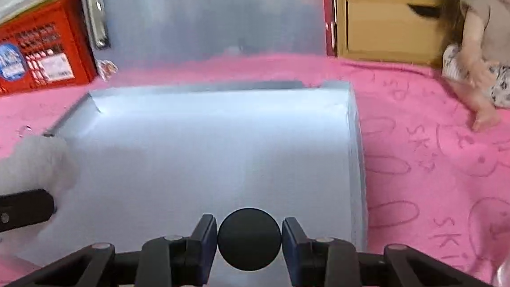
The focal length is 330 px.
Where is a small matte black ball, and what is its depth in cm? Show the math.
Position in the image: (249, 245)
Edge pixels: (249, 208), (249, 271)
Apparent size = 271 − 208 = 63 px
Physical size ≈ 2.5 cm
Depth = focal length × physical size ÷ apparent size = 330 × 2.5 ÷ 63 = 13.1 cm
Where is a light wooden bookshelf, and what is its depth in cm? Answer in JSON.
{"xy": [382, 16], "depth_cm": 37.1}
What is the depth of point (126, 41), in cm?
42.0
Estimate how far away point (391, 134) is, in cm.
28.3
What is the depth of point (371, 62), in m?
0.385
